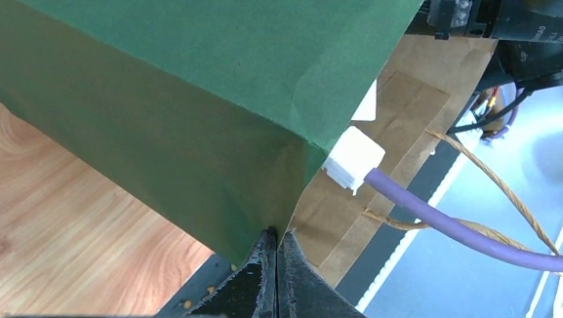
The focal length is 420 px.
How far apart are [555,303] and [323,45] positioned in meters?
0.694

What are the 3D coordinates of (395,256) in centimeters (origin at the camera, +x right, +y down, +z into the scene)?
(12.6, 10.8, 45.9)

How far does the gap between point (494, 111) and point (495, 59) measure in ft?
0.391

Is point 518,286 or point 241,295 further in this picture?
point 518,286

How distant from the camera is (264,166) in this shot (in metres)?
0.122

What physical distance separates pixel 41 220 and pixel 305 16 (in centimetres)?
26.2

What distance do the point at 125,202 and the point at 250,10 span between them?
0.243 meters

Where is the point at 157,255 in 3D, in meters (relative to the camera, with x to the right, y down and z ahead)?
(-0.099, 0.077, 0.331)

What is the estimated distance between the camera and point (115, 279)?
1.029 feet

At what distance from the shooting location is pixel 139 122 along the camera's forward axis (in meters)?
0.149

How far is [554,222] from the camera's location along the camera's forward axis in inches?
25.19

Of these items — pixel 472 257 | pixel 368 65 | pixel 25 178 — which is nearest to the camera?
pixel 368 65

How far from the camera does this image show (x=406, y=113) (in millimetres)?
262

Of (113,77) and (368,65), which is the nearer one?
(368,65)

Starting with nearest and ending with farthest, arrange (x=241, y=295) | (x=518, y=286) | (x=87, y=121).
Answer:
(x=241, y=295)
(x=87, y=121)
(x=518, y=286)

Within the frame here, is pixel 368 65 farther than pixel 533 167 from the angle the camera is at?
No

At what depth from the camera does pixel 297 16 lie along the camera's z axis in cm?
11.8

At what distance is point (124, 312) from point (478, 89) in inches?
18.54

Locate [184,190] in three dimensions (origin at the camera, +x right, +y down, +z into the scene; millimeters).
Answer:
(-38, 13, 165)

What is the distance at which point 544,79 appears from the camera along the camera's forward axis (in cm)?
44.8

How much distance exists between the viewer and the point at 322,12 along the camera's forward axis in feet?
0.386

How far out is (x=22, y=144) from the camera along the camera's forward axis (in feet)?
0.962

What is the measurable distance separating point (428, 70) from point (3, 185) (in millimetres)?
293
